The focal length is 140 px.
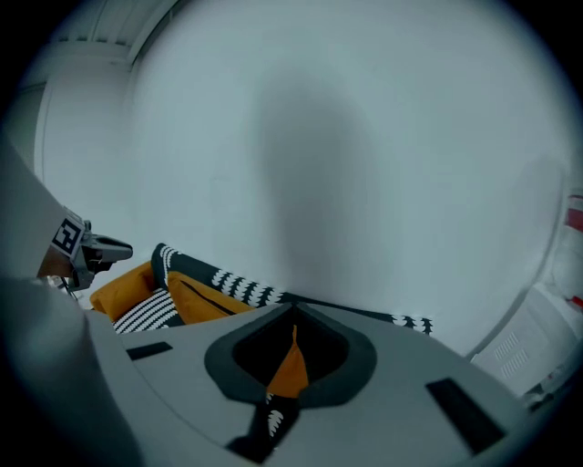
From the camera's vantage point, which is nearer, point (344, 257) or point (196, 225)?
point (344, 257)

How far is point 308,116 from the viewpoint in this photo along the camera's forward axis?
235 millimetres

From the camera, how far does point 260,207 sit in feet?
1.178

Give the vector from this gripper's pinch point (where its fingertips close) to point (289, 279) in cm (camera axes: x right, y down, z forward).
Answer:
(-0.7, 8.1, 30.0)

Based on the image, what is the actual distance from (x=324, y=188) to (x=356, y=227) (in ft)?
0.362

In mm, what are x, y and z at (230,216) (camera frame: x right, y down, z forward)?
(-201, -61, 412)

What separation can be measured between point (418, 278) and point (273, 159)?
1.502 ft

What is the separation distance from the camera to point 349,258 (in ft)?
1.035

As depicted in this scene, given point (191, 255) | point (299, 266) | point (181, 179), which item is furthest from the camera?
point (191, 255)

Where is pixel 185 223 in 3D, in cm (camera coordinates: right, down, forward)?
(-49.6, -5.8, 53.1)

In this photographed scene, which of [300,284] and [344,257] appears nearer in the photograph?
[344,257]

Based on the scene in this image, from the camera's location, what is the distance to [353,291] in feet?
1.110

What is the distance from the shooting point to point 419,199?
21.3 cm

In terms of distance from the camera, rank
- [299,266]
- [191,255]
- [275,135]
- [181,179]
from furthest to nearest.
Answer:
[191,255] > [181,179] > [299,266] > [275,135]

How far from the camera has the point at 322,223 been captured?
31.3cm

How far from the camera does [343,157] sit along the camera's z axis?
0.244 meters

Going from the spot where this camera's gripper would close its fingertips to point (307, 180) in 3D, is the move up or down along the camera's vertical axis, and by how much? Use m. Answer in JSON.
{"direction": "up", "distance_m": 0.176}

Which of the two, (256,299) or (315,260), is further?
(256,299)

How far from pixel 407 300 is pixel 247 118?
639 mm

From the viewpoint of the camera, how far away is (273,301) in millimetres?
403

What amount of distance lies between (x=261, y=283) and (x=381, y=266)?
0.374m

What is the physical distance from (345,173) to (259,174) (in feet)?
0.686

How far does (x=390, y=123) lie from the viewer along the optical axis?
0.185 meters

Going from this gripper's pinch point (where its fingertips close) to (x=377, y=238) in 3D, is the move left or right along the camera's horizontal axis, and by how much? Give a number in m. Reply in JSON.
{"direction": "right", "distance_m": 0.191}

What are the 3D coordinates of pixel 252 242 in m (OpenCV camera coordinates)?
(-0.127, 0.020, 0.412)

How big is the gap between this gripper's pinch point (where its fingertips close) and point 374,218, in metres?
0.253

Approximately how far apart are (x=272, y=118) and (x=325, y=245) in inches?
13.04
